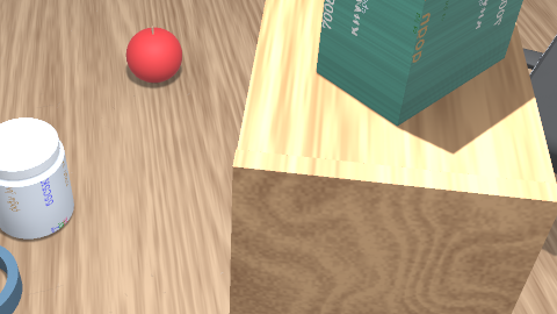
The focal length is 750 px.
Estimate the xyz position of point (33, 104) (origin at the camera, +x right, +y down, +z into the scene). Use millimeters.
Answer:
(-307, -66, 913)

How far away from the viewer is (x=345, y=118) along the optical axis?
402 mm

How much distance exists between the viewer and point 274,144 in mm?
384

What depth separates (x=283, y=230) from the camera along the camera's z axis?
40.0 centimetres

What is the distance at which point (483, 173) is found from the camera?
378 millimetres

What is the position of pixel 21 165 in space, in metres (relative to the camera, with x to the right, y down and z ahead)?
(-0.244, 0.009, 0.693)

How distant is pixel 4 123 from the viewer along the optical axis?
73.4cm

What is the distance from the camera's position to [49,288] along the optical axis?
0.719m

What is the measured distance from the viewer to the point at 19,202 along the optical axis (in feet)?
2.348

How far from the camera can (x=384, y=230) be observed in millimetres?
392

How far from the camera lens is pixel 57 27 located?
1034 millimetres

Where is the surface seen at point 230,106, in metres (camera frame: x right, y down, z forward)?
(-0.060, -0.063, 0.931)
